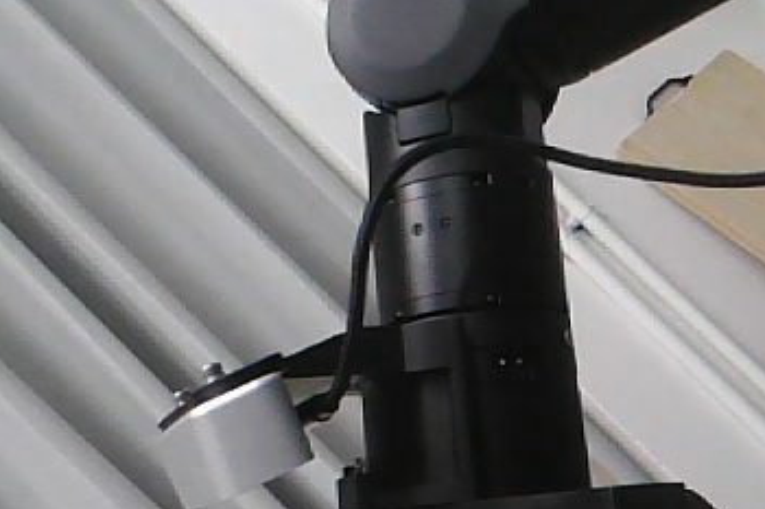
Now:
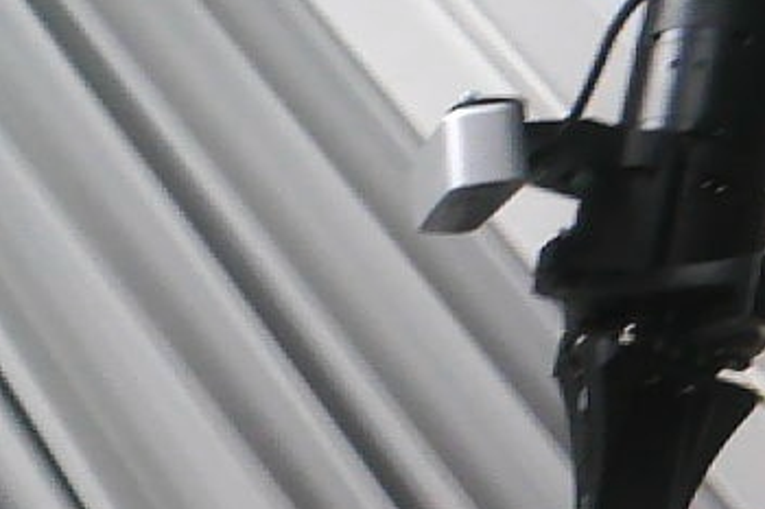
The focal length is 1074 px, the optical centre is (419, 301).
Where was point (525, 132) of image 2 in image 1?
moved
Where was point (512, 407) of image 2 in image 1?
[307, 286]
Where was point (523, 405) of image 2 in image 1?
[318, 282]
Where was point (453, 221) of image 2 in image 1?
moved
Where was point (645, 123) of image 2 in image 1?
moved
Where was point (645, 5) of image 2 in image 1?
moved
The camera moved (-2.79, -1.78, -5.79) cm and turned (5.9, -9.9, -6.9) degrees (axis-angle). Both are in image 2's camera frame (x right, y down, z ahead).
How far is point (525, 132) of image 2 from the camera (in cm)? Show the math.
Same point in image 1: it moved, so can't triangulate
Estimated depth ≈ 34.1 cm
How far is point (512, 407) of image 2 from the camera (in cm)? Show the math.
Same point in image 1: (307, 286)
Lens distortion: small
With the camera's turn undone = (307, 286) rotated by (-5.9, 9.9, 6.9) degrees = (489, 395)
Shift in x = 489 - 512 = -23 px
Pixels from centre = 489 - 419 = 70 px
Depth = (focal length · move right - pixels from centre · move ahead) / shift = (1074 · (-2.79) - 70 · (-5.79)) / (-23) = (-2996.46 - (-405.3)) / (-23) = -2591.16 / (-23) = 112.7 cm
